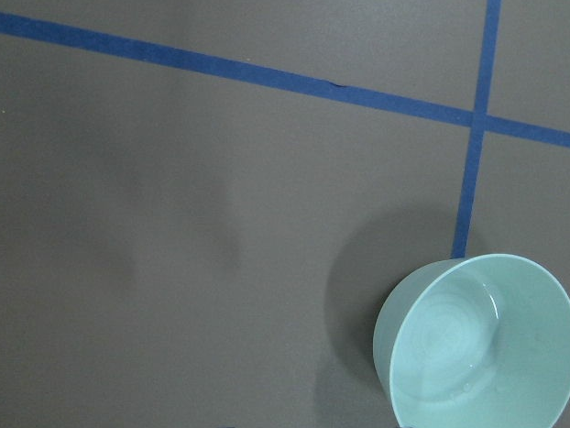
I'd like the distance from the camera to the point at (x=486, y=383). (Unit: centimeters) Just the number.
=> 27.6
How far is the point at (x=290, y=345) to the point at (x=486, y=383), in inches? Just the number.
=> 5.3
